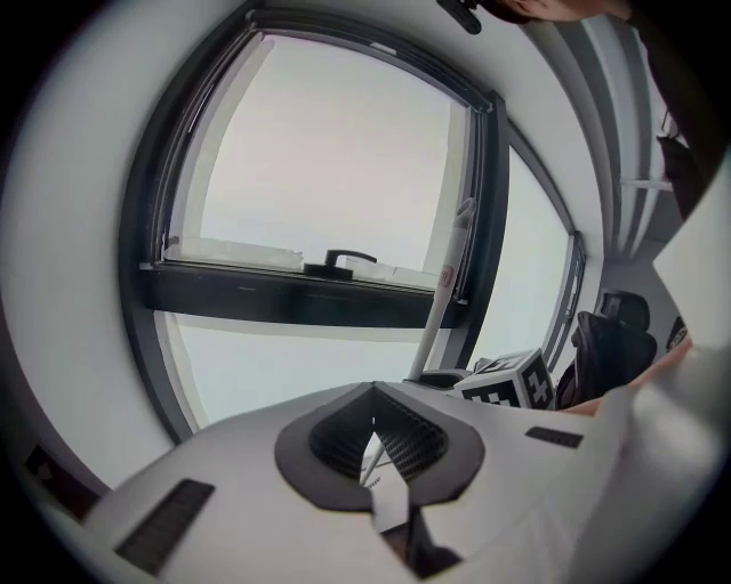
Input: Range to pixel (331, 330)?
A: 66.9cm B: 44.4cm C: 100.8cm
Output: B
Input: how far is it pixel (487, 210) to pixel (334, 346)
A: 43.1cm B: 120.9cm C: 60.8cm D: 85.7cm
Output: C
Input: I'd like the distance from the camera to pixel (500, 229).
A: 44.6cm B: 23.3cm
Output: A
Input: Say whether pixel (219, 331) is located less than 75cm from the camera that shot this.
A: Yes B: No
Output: A
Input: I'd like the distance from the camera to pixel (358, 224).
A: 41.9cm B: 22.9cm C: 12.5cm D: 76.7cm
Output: A
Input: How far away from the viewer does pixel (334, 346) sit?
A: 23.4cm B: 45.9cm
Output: B
